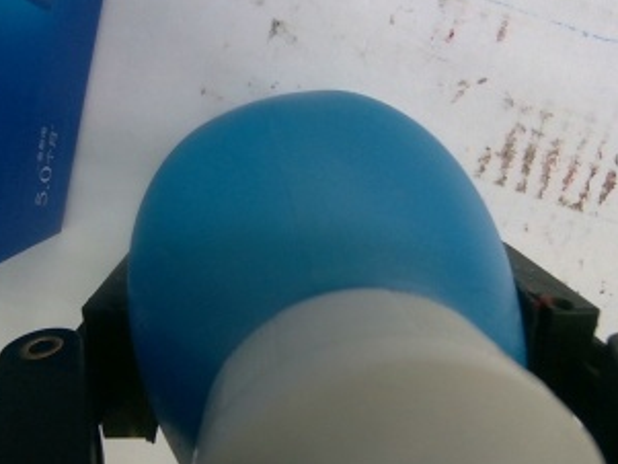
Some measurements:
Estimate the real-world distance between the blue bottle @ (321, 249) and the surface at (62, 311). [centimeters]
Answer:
18.2cm.
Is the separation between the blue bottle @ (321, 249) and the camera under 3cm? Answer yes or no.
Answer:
No.
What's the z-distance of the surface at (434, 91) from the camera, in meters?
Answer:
0.209m.
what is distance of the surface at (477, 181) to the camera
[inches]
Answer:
8.7in.
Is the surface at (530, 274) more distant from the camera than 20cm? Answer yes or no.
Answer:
No.
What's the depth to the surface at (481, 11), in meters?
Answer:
0.203m.
